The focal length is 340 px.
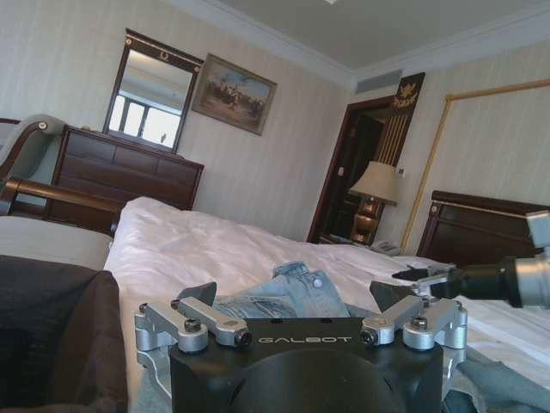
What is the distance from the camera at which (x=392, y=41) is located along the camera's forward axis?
10.523 feet

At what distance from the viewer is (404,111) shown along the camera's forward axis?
3.203m

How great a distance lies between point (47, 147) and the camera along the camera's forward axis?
2949 millimetres

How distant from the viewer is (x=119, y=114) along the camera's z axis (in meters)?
3.236

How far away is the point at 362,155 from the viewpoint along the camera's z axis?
160.45 inches

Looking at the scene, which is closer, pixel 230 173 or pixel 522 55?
pixel 522 55

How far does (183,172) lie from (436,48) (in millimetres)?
2548

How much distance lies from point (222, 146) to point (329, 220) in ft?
5.171

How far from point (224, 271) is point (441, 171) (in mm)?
2391

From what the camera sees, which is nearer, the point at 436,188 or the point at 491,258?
the point at 491,258

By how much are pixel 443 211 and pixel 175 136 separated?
2.578m

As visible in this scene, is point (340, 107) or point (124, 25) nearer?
point (124, 25)

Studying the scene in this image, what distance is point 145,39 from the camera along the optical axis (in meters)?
3.195

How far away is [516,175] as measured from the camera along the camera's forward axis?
2.143 m

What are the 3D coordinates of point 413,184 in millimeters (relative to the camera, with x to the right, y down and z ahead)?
(1180, -222, 2900)

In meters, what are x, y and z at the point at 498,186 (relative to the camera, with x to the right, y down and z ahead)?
(1.476, -0.160, 2.230)

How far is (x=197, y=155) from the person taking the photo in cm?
361.5

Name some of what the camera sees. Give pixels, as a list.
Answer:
- clothes (287, 287)
